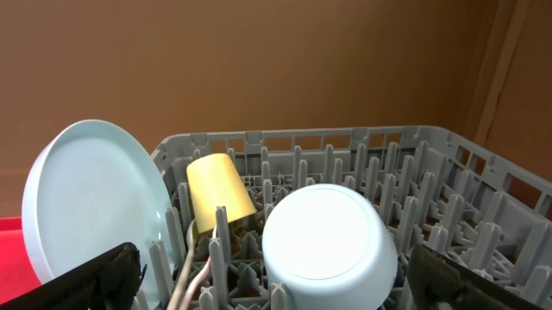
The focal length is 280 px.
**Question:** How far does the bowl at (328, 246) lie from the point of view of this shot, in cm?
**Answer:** 21.4

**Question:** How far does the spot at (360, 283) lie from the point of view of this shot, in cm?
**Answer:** 19.6

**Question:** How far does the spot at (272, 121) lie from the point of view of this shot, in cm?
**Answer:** 61.3

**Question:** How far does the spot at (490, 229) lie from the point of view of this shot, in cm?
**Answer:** 30.1

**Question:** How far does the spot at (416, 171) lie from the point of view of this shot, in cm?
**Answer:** 49.2

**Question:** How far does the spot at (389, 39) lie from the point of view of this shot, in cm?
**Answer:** 56.7

